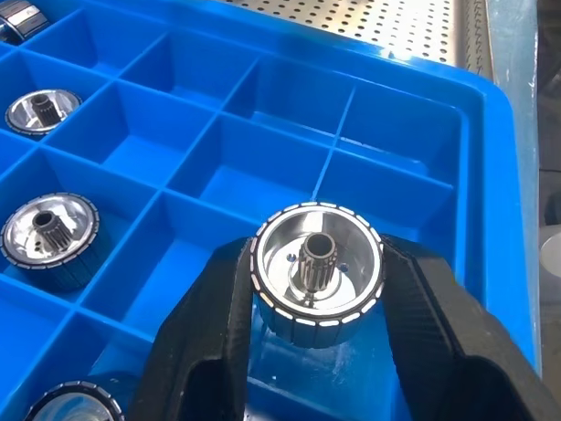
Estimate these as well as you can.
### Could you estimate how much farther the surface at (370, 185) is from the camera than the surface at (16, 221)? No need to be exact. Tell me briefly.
Close to 3 cm.

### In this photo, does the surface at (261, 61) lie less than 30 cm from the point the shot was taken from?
Yes.

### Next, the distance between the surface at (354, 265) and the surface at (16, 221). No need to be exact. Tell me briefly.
Estimated: 13 cm.

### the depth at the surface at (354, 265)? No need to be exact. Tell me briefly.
Close to 10 cm.

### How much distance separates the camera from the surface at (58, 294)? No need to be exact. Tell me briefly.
The camera is 14 cm from the surface at (58, 294).

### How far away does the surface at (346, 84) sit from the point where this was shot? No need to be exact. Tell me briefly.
Close to 19 cm.

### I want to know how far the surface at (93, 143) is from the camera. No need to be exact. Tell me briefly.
I'd say 17 cm.

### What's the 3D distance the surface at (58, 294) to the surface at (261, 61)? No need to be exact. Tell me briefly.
Around 15 cm, point to point.

